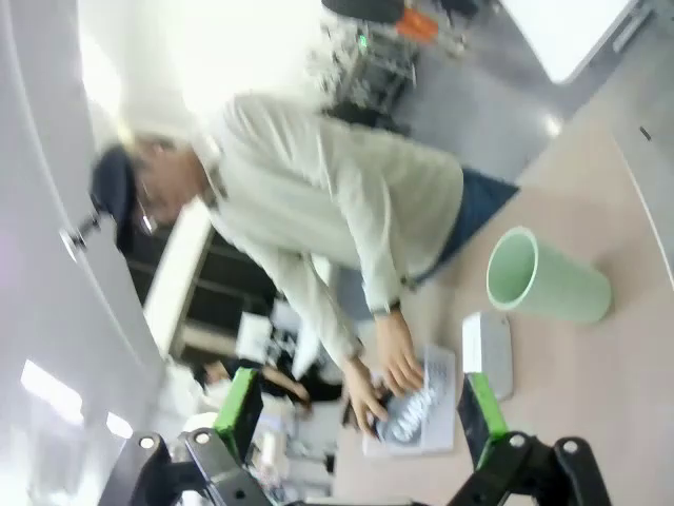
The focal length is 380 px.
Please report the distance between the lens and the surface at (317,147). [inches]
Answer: 27.8 inches
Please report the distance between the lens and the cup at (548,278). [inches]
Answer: 13.8 inches
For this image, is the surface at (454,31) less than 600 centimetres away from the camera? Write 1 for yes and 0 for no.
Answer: 1
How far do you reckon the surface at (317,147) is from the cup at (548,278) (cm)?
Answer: 49.3 centimetres
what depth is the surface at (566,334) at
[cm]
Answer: 50.4 centimetres
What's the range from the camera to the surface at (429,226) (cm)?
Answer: 85.6 centimetres
